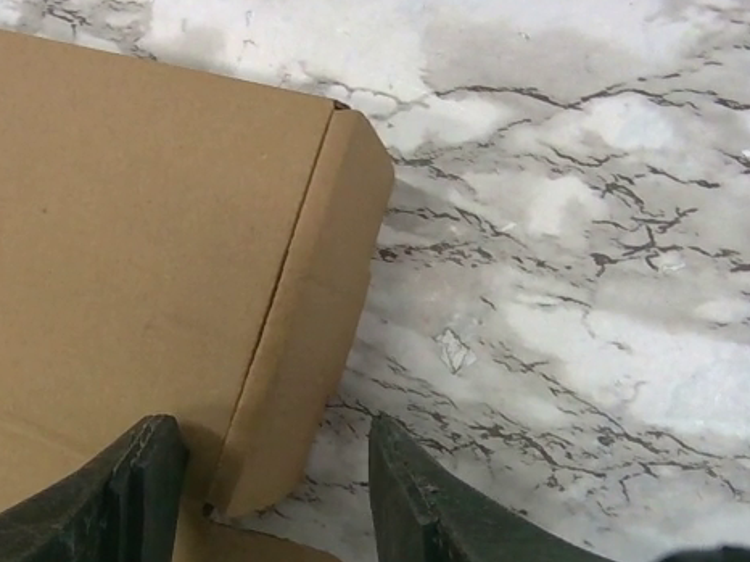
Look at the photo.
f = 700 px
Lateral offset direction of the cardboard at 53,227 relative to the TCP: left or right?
Easy: left.

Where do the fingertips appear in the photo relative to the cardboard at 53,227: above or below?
In the photo, the fingertips are below the cardboard at 53,227.

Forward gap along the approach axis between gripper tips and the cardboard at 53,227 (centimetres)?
About 4.5 cm, forward only.

